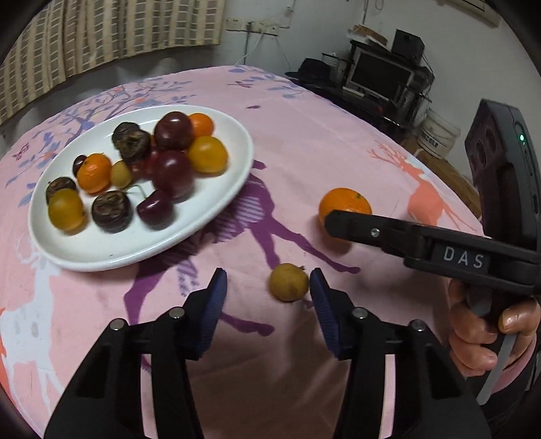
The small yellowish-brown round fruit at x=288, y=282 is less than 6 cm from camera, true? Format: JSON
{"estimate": false}

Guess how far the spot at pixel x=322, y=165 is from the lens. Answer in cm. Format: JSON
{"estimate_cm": 24}

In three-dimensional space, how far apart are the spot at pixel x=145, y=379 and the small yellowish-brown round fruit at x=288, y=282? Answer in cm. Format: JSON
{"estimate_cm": 11}

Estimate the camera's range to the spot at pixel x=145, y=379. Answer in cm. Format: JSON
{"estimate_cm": 8}

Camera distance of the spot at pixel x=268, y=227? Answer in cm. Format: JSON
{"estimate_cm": 17}

